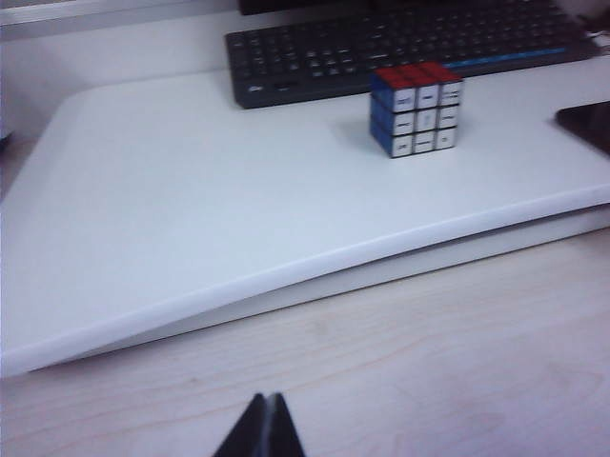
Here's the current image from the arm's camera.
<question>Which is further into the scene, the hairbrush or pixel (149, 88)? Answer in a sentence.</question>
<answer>No hairbrush in view, so I can't say.</answer>
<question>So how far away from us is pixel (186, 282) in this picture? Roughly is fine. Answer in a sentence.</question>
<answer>From the lens, pixel (186, 282) is about 0.25 meters away.</answer>
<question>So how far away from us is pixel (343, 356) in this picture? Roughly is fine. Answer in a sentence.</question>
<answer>The camera sees pixel (343, 356) at a depth of 0.26 meters.</answer>
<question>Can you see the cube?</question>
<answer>yes</answer>
